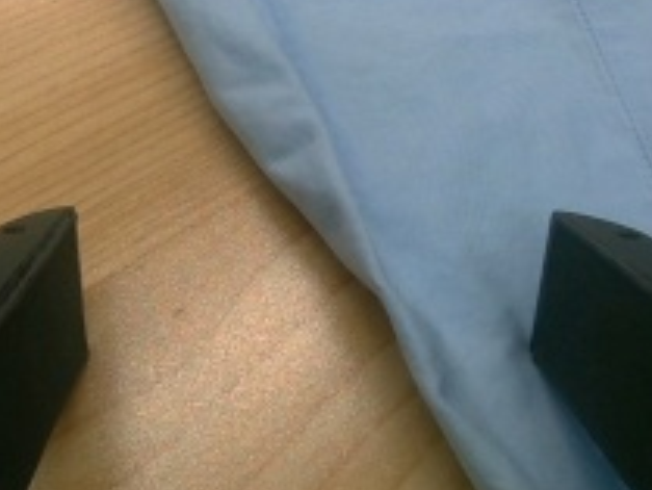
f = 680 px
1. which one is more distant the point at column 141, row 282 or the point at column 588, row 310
The point at column 141, row 282
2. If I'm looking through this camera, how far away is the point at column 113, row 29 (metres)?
Approximately 0.133 meters
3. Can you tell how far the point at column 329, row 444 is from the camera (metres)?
Approximately 0.101 meters
